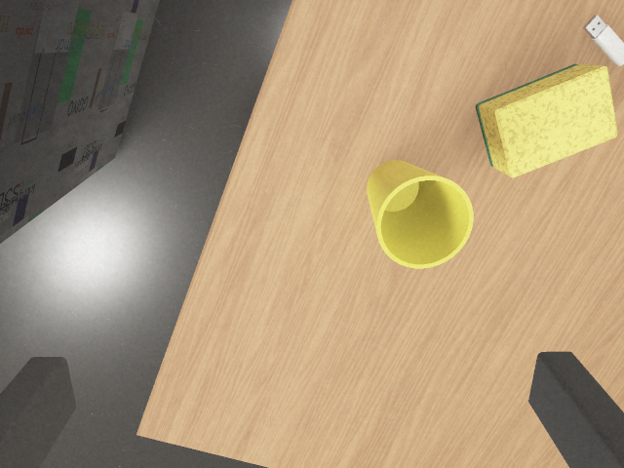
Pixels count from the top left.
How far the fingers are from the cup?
Approx. 322mm.
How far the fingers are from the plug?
Approx. 408mm.
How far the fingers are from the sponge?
Approx. 344mm.
